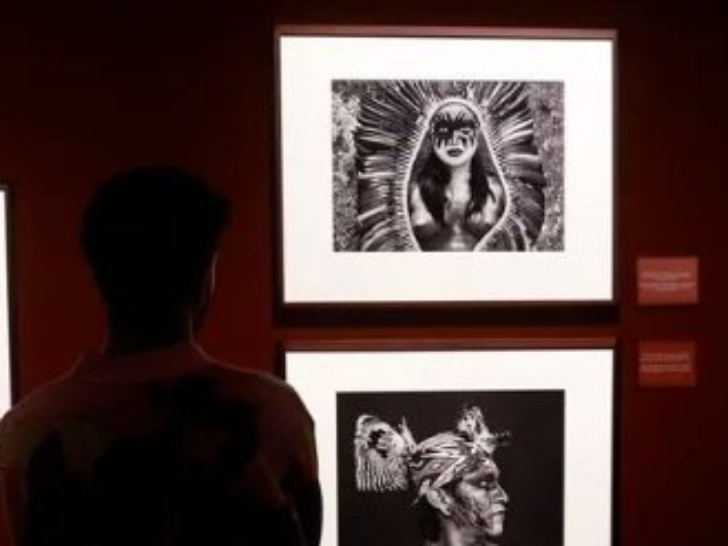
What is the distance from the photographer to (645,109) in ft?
8.69

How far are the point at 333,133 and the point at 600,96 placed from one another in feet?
2.46

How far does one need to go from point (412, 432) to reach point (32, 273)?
3.69 feet

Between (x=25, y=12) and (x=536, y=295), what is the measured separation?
1.57 metres

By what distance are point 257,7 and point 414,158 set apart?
23.4 inches

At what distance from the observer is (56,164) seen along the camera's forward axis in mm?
2614

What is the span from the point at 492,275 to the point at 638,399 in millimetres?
557

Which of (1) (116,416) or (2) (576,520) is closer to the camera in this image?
(1) (116,416)

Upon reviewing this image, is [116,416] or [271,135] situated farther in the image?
[271,135]

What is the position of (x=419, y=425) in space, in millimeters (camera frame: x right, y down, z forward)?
(160, 434, 2627)

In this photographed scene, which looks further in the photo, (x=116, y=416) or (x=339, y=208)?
(x=339, y=208)

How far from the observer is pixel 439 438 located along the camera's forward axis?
8.65 feet

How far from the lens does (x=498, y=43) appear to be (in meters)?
2.62

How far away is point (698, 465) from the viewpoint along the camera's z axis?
2623 millimetres

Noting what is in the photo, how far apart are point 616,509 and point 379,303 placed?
0.90 m

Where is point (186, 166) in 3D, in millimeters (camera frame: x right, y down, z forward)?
(-478, -286, 2634)

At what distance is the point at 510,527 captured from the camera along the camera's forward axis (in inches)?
104

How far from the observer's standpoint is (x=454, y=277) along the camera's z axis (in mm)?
2612

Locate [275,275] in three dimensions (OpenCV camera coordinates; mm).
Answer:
(-240, 10, 2620)

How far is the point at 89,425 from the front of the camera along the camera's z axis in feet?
4.98

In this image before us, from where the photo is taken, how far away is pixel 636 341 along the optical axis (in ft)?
8.61
